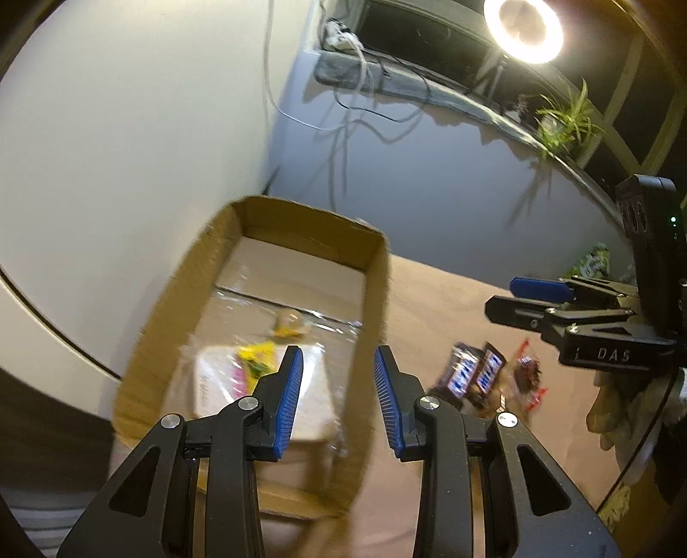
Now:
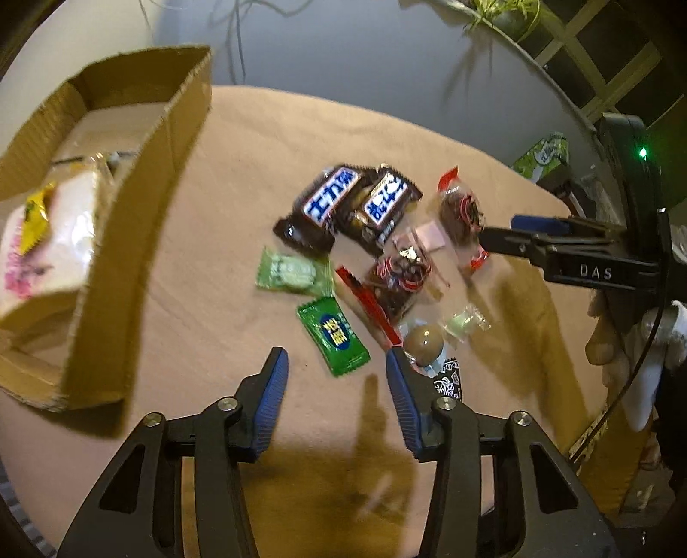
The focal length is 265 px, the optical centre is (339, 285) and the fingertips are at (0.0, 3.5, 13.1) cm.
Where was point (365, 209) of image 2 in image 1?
[477, 382]
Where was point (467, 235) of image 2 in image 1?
[530, 387]
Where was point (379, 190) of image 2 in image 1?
[486, 367]
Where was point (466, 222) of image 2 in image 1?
[530, 379]
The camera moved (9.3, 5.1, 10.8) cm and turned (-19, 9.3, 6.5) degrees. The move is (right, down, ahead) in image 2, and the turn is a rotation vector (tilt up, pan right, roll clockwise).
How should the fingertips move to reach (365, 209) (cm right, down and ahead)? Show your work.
Same point in image 1: (477, 382)
Lens distortion: too large to triangulate
Depth by eye: about 16.7 cm
Right of the camera = (x - centre x) * depth / focal length = (365 - 339) * 16.7 / 265 = 1.6 cm
Down from the camera = (y - centre y) * depth / focal length = (209 - 285) * 16.7 / 265 = -4.8 cm
From the fingertips = (right, down, depth) - fingertips = (1.6, -4.8, 16.7) - (0.0, 3.5, 13.1) = (1.6, -8.3, 3.6) cm
Between the fingers? no
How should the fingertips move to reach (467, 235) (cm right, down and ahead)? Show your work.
Same point in image 1: (530, 387)
Lens distortion: too large to triangulate
Depth by eye: about 20.0 cm
Right of the camera: about 10.7 cm
Down from the camera: about -4.2 cm
From the fingertips = (right, down, depth) - fingertips = (10.7, -4.2, 20.0) - (0.0, 3.5, 13.1) = (10.7, -7.7, 6.9) cm
Between the fingers? no
